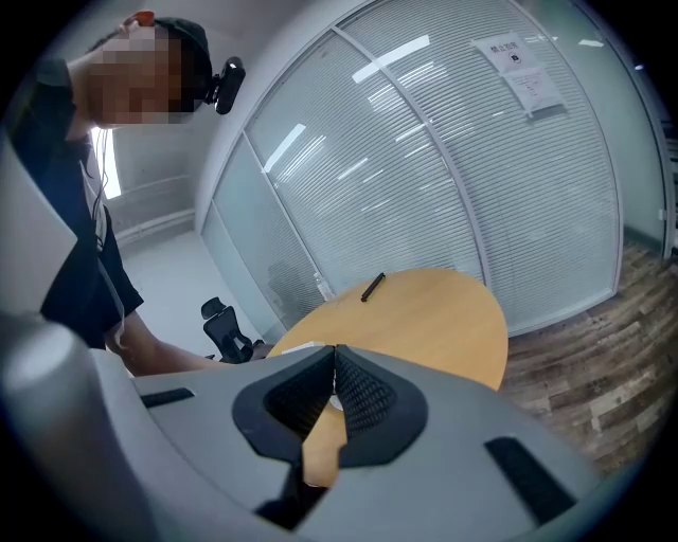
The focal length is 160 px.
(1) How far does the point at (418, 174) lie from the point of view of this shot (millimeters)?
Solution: Around 703 mm
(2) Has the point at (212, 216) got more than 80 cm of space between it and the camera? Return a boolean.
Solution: True
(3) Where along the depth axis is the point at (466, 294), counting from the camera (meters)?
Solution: Around 0.440 m
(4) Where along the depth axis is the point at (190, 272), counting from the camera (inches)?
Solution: Around 83.3 in
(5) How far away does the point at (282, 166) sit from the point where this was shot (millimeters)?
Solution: Around 1053 mm
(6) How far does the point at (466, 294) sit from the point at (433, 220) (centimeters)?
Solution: Around 47.6 cm
